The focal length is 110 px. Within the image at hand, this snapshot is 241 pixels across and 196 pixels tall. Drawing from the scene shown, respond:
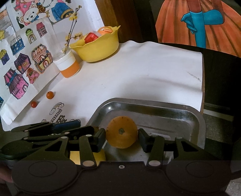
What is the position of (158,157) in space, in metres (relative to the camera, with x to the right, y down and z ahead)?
(0.023, 0.033, 0.061)

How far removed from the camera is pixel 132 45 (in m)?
0.43

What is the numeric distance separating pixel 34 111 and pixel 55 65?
198 mm

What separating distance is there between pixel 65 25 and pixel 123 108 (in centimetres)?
44.3

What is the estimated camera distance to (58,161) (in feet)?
0.17

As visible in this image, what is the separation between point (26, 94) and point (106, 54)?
1.099ft

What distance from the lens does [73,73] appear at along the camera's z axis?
1.293 feet

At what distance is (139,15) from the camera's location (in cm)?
50.2

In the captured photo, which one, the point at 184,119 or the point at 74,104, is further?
the point at 74,104

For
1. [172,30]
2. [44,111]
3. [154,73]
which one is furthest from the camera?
[172,30]

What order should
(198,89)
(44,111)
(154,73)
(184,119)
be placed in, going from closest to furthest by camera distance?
(184,119) → (198,89) → (154,73) → (44,111)

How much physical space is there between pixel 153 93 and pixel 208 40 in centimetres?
55.8

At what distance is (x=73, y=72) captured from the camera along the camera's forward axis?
15.41 inches

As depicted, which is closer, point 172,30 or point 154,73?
point 154,73

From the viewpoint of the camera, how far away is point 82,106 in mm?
271

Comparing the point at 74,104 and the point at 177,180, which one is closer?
the point at 177,180

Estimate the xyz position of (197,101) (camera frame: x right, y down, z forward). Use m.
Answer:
(0.141, -0.004, 0.174)

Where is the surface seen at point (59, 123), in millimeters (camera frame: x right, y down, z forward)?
(-107, 35, 173)

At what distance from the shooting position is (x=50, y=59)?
1.161 ft

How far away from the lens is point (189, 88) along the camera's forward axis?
206 mm

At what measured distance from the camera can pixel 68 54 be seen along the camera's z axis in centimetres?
34.3

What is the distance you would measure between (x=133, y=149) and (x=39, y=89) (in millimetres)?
393

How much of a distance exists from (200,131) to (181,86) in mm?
120
